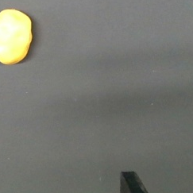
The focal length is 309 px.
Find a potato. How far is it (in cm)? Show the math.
Location: (10, 37)
Edges: (11, 9), (11, 64)
Size in the image = 64 - 9 = 55 px
Physical size ≈ 9.3 cm
Distance from the camera = focal length × physical size / size in the image = 309 × 9.3 / 55 = 52.2 cm
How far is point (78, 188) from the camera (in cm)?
64.8
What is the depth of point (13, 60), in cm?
52.5
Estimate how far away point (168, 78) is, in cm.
57.6
